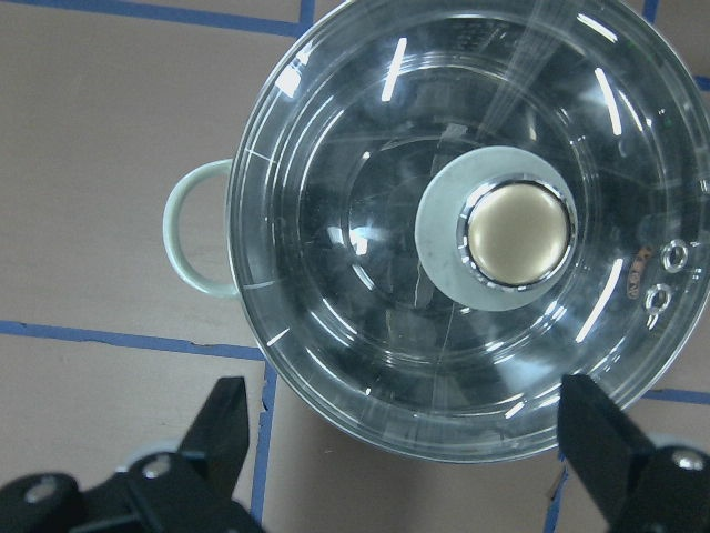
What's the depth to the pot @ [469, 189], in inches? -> Maybe 8.2 inches.
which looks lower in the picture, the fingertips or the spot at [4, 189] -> In the picture, the fingertips appear lower than the spot at [4, 189].
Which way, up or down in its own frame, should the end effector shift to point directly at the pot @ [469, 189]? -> You'd move up.
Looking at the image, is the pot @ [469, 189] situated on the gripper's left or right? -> Right.
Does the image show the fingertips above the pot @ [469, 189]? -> No.
